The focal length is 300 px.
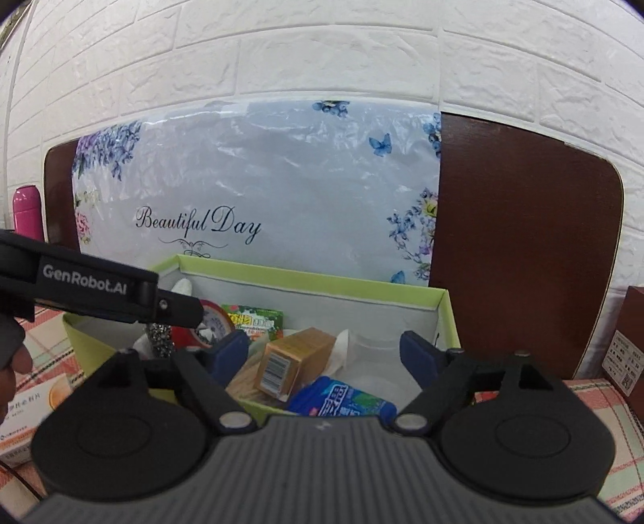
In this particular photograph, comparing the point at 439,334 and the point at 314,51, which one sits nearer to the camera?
the point at 439,334

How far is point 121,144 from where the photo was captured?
285 mm

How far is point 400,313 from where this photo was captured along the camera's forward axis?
0.816 feet

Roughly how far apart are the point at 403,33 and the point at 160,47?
291 millimetres

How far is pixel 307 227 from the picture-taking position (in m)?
0.261

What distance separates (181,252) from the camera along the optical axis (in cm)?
30.4

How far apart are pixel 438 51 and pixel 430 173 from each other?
0.124 meters

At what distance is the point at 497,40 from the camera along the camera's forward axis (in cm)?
18.9

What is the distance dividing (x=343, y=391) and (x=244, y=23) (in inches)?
13.92

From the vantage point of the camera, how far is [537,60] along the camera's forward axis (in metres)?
0.183

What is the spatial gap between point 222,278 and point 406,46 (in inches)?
11.33

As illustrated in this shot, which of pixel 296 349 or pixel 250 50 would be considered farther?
pixel 250 50

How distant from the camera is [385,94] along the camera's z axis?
235 millimetres

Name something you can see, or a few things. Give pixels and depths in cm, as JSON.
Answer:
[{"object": "tape", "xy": [209, 326], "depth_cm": 18.9}]

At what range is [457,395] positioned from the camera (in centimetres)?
6.5

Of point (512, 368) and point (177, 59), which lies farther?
point (177, 59)

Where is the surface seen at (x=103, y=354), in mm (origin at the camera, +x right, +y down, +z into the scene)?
(-141, 61, 148)

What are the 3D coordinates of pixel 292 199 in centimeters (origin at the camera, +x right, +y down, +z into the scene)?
(-2.7, -5.3, 25.7)
